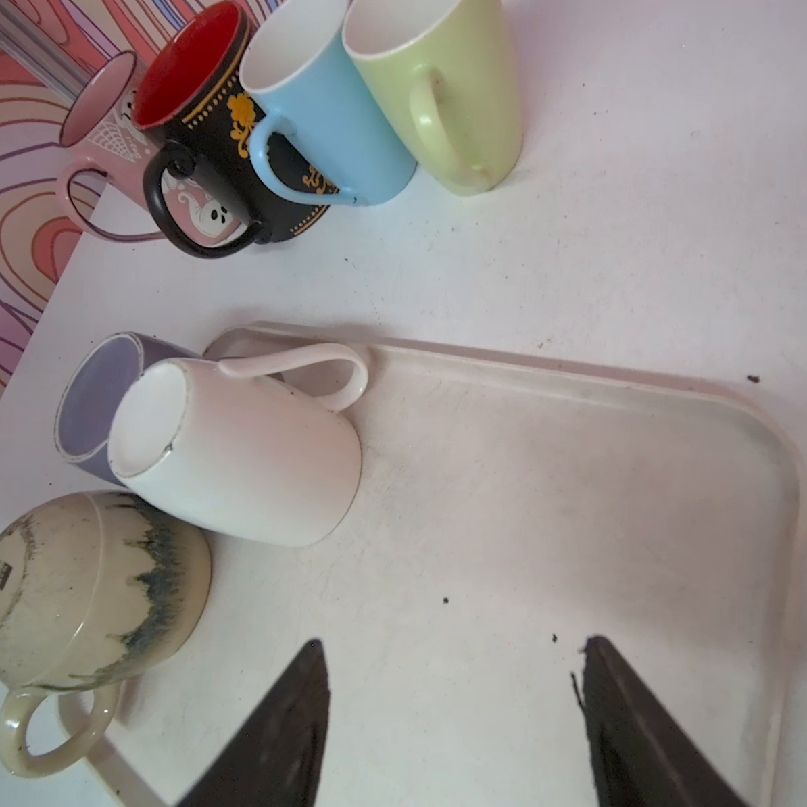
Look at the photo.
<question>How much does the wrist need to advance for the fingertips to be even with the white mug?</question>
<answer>11.2 centimetres</answer>
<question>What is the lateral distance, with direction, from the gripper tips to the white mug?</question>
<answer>8.9 centimetres left</answer>
